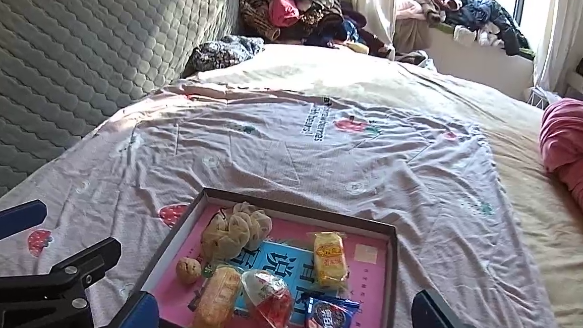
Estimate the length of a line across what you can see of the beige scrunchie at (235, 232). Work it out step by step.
True span: about 10.1 cm
Edge pixels: (200, 246), (266, 215)
Span in pixels = sqrt((266 - 200)^2 + (246 - 215)^2) = 73 px
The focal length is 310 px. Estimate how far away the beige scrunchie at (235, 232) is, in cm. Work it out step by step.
Distance = focal length * true span / span in pixels = 310 * 10.1 / 73 = 42.9 cm
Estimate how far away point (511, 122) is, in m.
0.93
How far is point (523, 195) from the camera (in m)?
0.56
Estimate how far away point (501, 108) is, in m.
1.04
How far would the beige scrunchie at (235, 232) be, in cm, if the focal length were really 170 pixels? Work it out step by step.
Distance = focal length * true span / span in pixels = 170 * 10.1 / 73 = 23.5 cm
